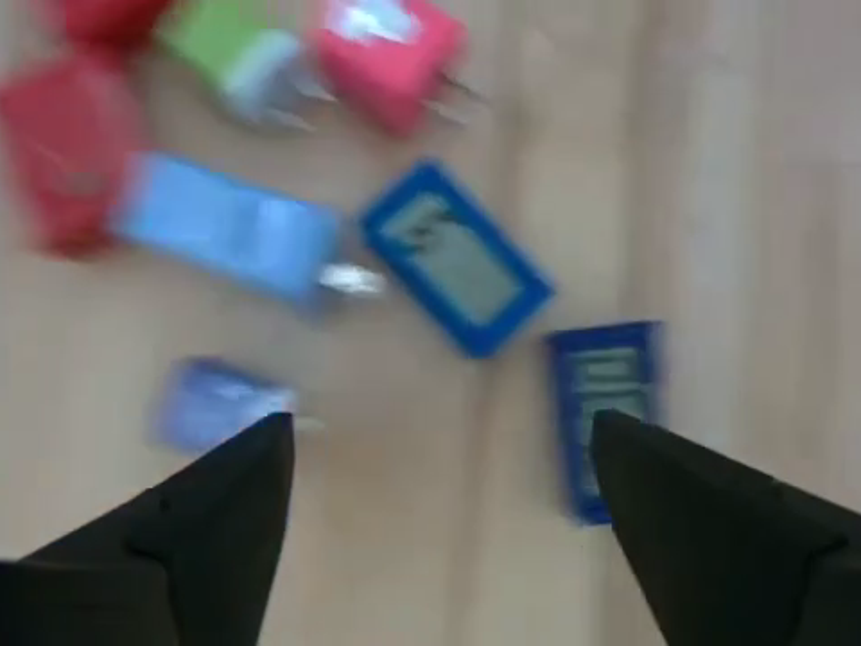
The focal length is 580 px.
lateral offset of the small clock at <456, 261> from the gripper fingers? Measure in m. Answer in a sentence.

The left-right offset of the small clock at <456, 261> with respect to the end effector is 0.013 metres to the right.

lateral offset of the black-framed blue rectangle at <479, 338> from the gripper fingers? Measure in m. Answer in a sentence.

The left-right offset of the black-framed blue rectangle at <479, 338> with respect to the end effector is 0.020 metres to the right.

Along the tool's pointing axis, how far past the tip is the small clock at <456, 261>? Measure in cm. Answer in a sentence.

The along-axis distance from the fingertips to the small clock at <456, 261> works out to 9.4 centimetres.

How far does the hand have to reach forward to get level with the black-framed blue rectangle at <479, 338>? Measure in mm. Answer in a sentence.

Moving straight along its axis, the tool tip reaches the level of the black-framed blue rectangle at <479, 338> after 84 millimetres.

